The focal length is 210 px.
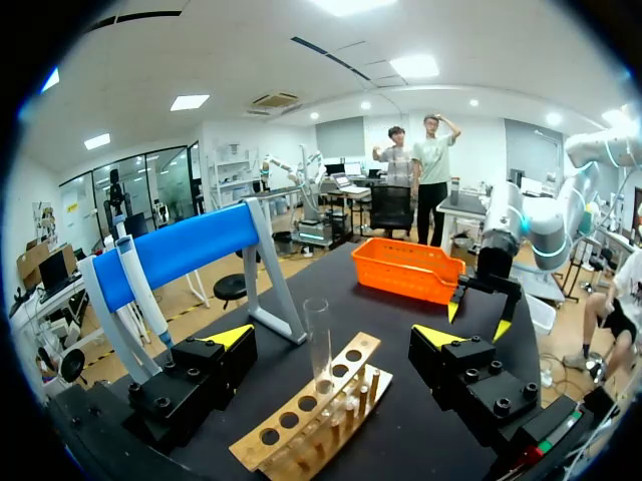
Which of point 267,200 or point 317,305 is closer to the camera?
point 317,305

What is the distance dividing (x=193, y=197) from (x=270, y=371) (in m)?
5.898

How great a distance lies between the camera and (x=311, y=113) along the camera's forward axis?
4455mm

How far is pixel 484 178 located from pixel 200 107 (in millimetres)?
6120

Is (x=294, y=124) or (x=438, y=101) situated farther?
(x=294, y=124)

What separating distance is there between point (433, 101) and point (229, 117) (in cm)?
445.7

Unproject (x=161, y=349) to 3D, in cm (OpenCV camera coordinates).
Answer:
(-135.0, 78.8, 115.0)

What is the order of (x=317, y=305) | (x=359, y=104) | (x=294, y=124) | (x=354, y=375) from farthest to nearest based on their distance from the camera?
(x=294, y=124), (x=359, y=104), (x=354, y=375), (x=317, y=305)

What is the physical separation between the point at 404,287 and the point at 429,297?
0.068 meters

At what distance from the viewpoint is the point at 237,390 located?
275mm

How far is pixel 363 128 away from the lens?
510.2cm

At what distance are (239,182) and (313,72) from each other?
9.108ft

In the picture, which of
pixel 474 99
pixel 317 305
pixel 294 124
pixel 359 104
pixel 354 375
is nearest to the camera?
pixel 317 305

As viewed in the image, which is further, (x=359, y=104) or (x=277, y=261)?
(x=359, y=104)

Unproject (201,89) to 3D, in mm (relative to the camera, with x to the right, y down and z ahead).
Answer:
(-1905, -2365, 2003)

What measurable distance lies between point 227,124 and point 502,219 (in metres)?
5.223

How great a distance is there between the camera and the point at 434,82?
2.393 m

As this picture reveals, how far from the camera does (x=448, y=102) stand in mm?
3058

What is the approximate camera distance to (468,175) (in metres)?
3.994

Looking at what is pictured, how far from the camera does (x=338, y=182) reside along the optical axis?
8.519 feet

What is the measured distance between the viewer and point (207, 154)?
366.0 centimetres

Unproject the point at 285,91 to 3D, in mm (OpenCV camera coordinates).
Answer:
(-810, -2834, 2961)

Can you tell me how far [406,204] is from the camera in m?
2.213
